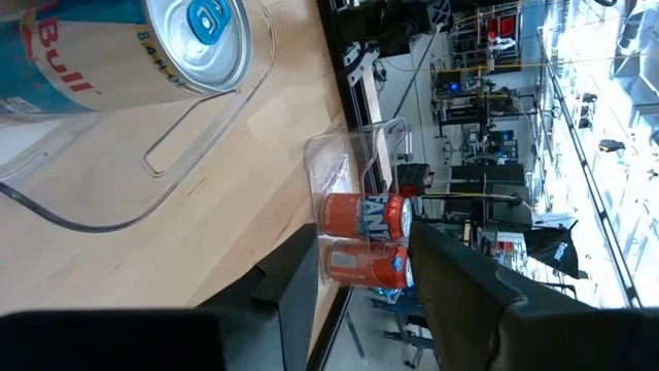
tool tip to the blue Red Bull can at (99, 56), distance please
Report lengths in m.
around 0.118 metres

